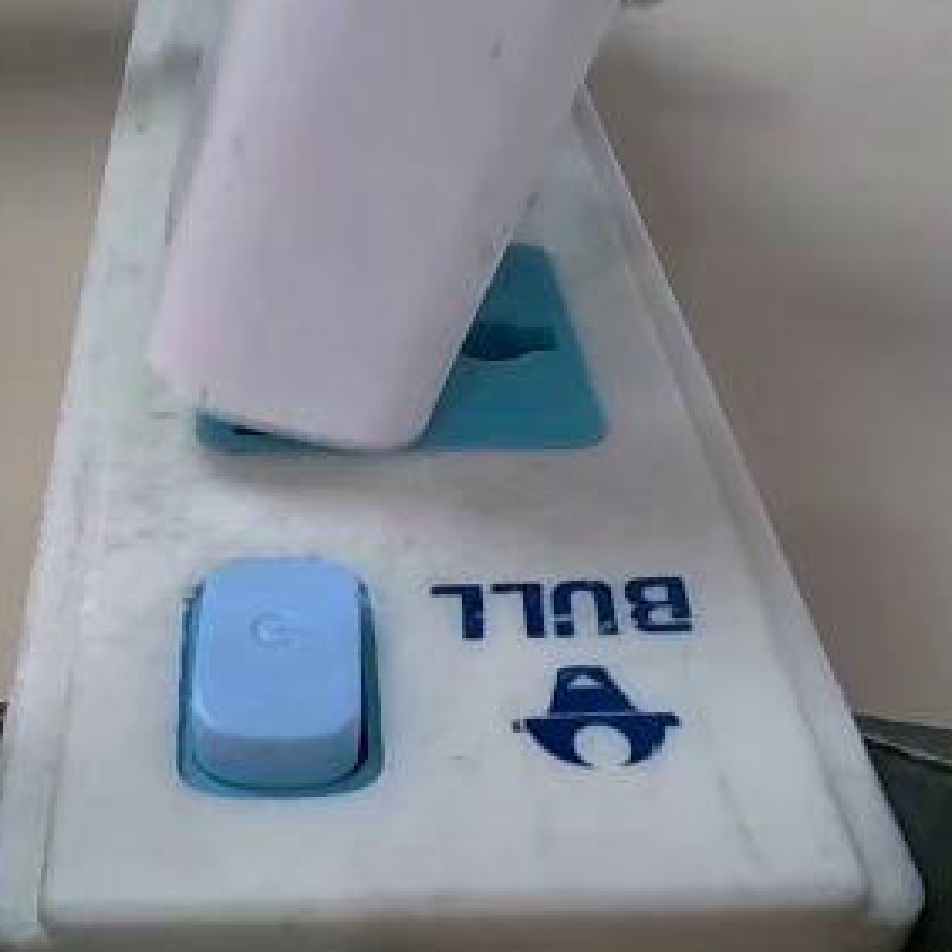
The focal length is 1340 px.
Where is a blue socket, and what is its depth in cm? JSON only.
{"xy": [514, 400], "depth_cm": 10.6}
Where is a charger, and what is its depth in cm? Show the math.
Position in the image: (396, 119)
Endpoints: (227, 19), (551, 163)
Size in pixels = √((551 - 227)² + (163 - 19)²) = 355 px
Real size ≈ 2.3 cm
Depth = focal length × real size / size in pixels = 1340 × 2.3 / 355 = 8.7 cm
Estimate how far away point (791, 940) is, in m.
0.076
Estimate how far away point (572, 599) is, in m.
0.092
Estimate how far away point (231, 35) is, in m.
0.086
